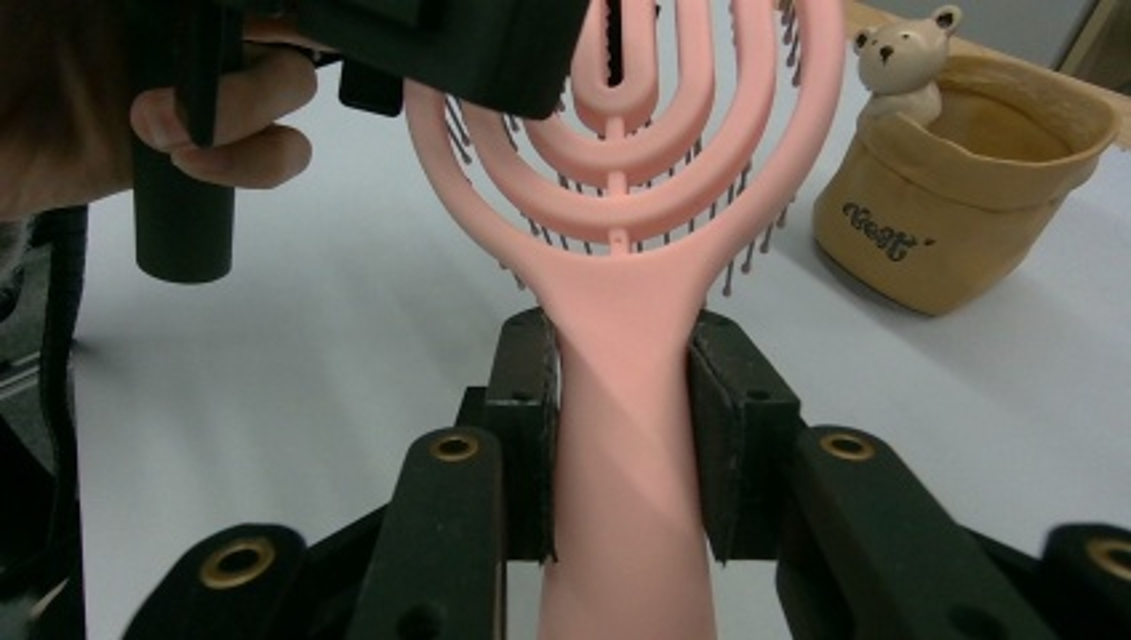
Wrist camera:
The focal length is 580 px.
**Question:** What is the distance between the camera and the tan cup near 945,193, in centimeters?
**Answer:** 20.2 cm or so.

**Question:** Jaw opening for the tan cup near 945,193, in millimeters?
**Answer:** About 69 mm.

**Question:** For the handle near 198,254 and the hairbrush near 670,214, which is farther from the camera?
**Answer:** It would be the handle.

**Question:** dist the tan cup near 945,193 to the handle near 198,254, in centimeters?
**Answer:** They're about 25.3 cm apart.

